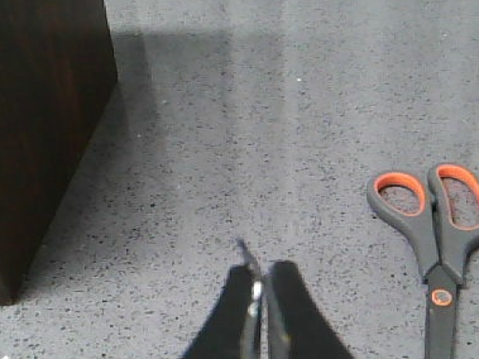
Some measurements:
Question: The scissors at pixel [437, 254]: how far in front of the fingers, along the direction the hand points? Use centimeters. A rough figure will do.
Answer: Around 21 cm forward.

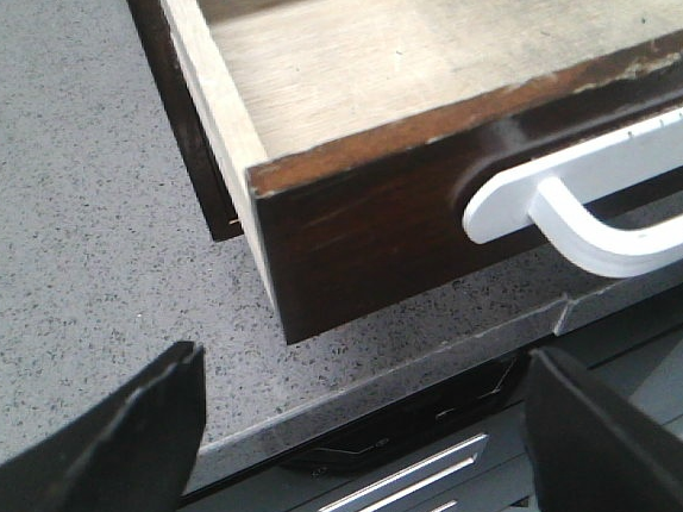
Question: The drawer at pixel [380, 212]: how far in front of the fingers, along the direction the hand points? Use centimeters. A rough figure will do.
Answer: Around 5 cm forward.

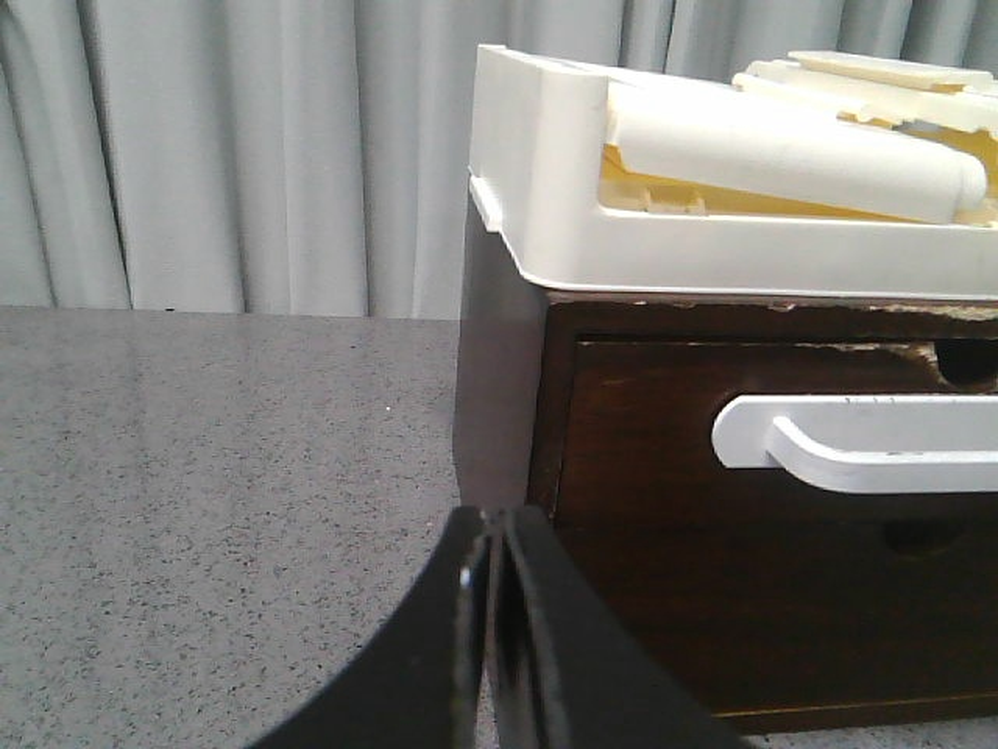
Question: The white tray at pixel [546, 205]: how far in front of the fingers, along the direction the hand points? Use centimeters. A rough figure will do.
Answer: Around 17 cm forward.

